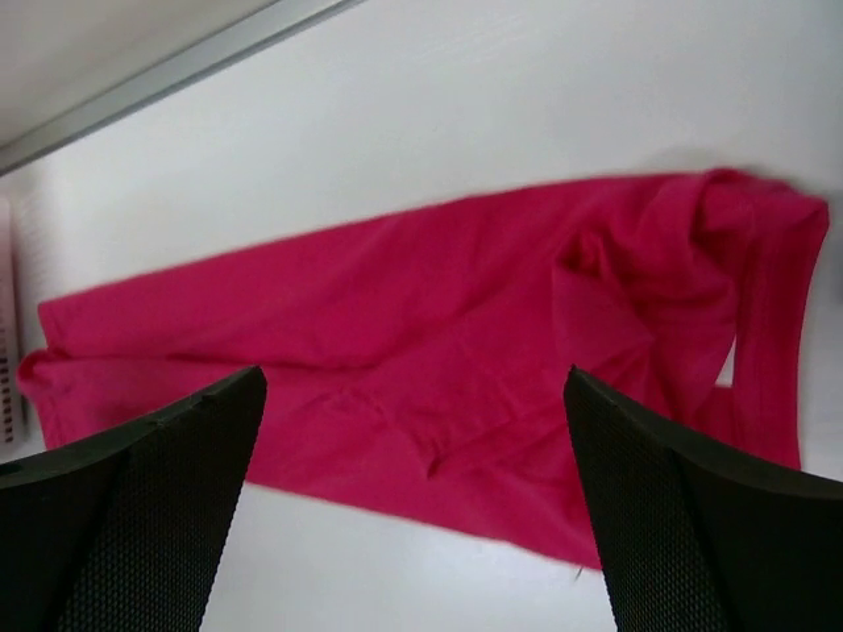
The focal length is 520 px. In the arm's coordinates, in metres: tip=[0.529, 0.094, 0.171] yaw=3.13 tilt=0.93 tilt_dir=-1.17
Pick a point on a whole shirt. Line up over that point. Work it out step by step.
Whole shirt: pixel (435, 329)
Where the gripper would land: (551, 338)
Error right in the picture ≈ -0.071 m
Error up in the picture ≈ 0.002 m
Picture right, in the arm's axes = (cos(yaw), sin(yaw)) = (cos(3.13), sin(3.13)) = (-1.000, 0.012)
Picture up, in the arm's axes = (-sin(yaw), cos(yaw)) = (-0.012, -1.000)
Move = error right × picture right + error up × picture up = -0.071 × (-1.000, 0.012) + 0.002 × (-0.012, -1.000) = (0.071, -0.003) m
Goal = tip + move = (0.529, 0.094) + (0.071, -0.003) = (0.600, 0.091) m
Distance to move = √(0.071² + (-0.003)²) = 0.071 m
Lined up already (within 0.02 m)? 0.071 ≥ 0.02, so no
